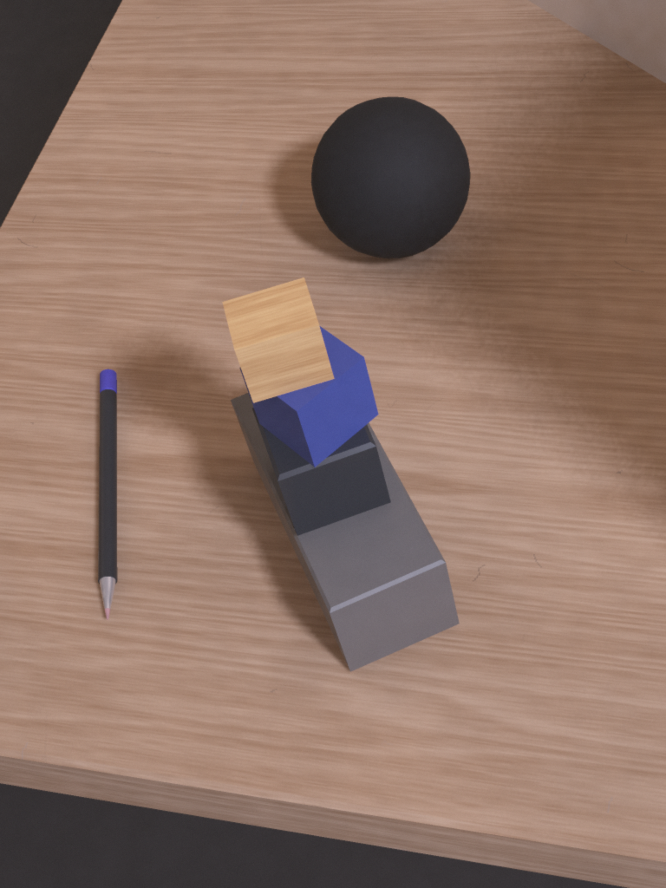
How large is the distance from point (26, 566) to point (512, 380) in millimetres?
203

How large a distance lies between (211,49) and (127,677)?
36.8 cm

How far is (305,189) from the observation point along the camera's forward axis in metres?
0.647

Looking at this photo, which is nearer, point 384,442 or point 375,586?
point 375,586

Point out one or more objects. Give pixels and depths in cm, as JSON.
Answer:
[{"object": "pen", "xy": [107, 487], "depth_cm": 54.8}, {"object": "ball", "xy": [390, 177], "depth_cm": 55.7}]

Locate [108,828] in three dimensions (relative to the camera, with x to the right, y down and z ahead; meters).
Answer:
(-0.231, 0.397, 1.451)

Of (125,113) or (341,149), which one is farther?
(125,113)

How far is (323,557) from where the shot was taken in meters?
0.467

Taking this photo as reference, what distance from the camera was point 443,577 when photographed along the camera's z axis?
464mm

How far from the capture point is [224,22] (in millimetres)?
742

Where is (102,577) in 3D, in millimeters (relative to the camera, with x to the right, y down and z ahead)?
(-86, 50, 522)

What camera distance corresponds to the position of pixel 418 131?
0.561 metres

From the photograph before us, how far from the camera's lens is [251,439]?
50.6 centimetres

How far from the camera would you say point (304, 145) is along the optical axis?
66.7 centimetres

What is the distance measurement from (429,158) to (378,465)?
0.160 m

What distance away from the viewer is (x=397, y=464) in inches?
21.18

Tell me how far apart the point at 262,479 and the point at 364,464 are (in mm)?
89

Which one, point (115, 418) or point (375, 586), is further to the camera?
point (115, 418)
